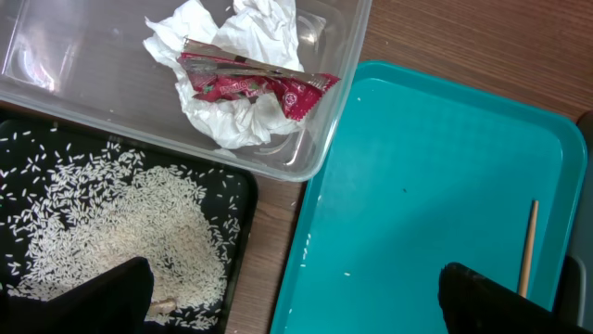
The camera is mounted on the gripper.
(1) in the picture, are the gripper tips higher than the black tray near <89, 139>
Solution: No.
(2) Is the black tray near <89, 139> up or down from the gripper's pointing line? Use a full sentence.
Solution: For pointing at the black tray near <89, 139>, the required vertical shift in the end effector's frame is down.
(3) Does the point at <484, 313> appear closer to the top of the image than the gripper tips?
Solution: No.
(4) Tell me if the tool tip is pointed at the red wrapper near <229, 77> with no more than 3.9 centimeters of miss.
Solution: no
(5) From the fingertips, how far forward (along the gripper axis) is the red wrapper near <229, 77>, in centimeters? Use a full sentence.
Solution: The axial distance from the jaws to the red wrapper near <229, 77> is 18.8 centimeters.
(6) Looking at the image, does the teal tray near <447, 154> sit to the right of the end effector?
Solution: yes
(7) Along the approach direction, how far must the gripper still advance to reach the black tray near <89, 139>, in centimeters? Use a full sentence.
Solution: The black tray near <89, 139> lies ahead of the gripper tips, along the gripper axis, by 20.6 centimeters.
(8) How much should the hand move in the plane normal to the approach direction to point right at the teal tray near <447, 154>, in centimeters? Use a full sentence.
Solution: To line the gripper up with the teal tray near <447, 154> in its own frame, it should move 16.9 centimeters right and 6.2 centimeters down.
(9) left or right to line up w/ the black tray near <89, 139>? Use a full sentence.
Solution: Measured against the claw, the black tray near <89, 139> lies left.
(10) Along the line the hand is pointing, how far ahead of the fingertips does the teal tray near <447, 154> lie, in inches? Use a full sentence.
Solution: In the gripper's forward direction, the gap from the tips to the teal tray near <447, 154> measures 9.4 inches.
